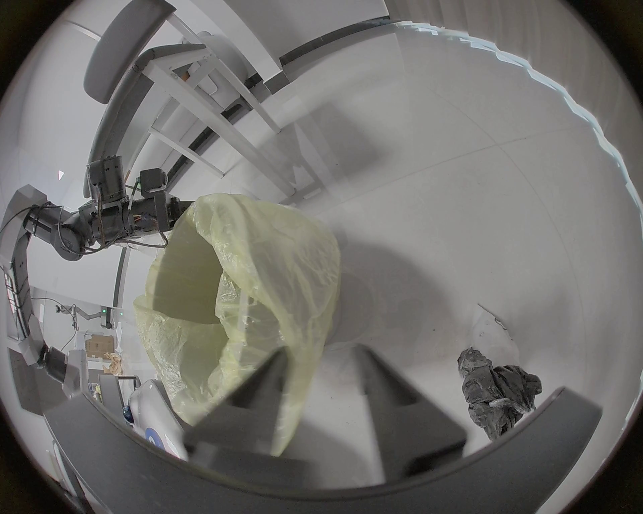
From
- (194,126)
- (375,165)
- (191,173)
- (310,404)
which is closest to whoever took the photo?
(310,404)

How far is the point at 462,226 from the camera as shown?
0.810ft

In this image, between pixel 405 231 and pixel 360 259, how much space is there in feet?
0.321

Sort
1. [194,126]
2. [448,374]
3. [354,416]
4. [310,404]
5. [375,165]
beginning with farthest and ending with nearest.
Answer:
[194,126]
[375,165]
[310,404]
[354,416]
[448,374]

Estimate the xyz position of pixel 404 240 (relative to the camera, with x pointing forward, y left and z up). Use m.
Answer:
(0.291, -0.149, 0.031)

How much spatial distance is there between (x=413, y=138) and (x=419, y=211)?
0.201m

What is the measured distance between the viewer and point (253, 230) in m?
0.150

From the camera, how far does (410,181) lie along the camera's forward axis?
1.013ft

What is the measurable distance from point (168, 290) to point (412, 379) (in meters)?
0.407

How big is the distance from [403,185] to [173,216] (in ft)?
1.301

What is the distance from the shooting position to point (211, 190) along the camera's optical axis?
28.18 inches

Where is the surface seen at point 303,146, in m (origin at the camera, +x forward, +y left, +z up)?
(0.488, 0.052, 0.351)

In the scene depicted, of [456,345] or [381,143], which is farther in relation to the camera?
[381,143]

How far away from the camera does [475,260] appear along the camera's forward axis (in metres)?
0.227

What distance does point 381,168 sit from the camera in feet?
1.132

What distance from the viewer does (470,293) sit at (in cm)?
22.0

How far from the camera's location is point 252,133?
27.72 inches

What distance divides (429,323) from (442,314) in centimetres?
2.6

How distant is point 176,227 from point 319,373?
1.126 ft

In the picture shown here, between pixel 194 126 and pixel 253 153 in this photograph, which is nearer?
pixel 253 153

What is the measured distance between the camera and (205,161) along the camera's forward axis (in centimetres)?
61.3

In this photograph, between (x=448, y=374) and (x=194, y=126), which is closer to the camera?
(x=448, y=374)

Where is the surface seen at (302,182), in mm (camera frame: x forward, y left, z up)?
(440, 48, 202)
